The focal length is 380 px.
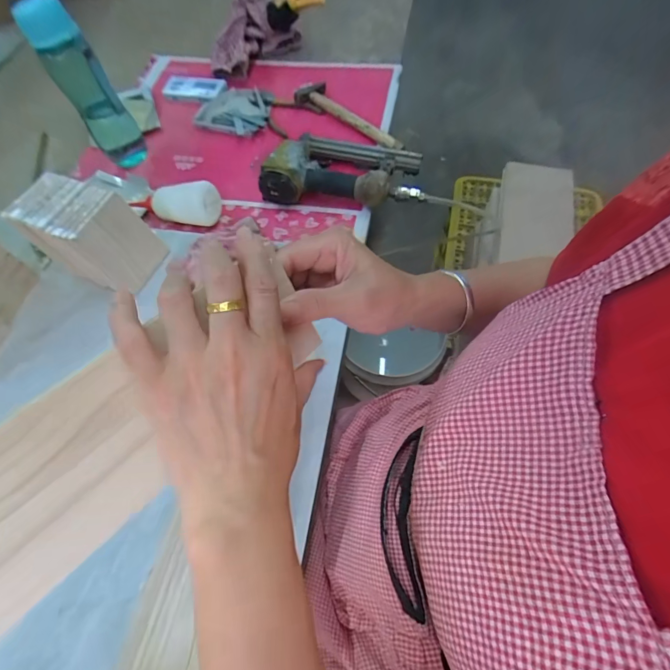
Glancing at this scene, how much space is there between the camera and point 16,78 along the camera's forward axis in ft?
2.86

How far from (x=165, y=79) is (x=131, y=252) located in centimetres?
50.8

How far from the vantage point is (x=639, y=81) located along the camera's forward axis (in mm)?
1595

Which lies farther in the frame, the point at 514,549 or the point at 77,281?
the point at 77,281

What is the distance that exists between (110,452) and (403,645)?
0.31 m

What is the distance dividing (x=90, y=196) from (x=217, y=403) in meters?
0.44

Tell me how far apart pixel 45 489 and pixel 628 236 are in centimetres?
38.3

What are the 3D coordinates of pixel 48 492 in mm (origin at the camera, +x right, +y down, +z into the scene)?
(-147, 81, 191)

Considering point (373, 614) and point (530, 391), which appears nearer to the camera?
point (530, 391)

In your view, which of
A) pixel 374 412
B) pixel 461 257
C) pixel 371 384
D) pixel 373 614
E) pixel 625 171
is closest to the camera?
pixel 373 614

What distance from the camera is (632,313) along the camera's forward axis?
0.649 feet

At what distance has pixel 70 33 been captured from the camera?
1.731ft

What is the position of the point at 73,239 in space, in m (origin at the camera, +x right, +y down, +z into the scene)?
(-0.320, -0.117, 0.458)

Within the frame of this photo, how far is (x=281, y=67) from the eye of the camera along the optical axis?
0.86 m

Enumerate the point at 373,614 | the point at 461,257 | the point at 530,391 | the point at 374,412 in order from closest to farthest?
1. the point at 530,391
2. the point at 373,614
3. the point at 374,412
4. the point at 461,257

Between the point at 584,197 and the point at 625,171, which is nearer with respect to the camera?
the point at 584,197

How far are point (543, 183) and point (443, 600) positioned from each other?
767mm

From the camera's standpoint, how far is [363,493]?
1.367ft

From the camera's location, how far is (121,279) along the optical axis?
1.728 ft

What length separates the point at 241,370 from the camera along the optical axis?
0.673 ft

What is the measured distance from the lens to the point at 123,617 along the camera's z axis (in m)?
0.37

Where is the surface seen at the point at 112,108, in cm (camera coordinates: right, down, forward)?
(-37.4, -37.9, 63.2)

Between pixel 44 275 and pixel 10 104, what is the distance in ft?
1.90
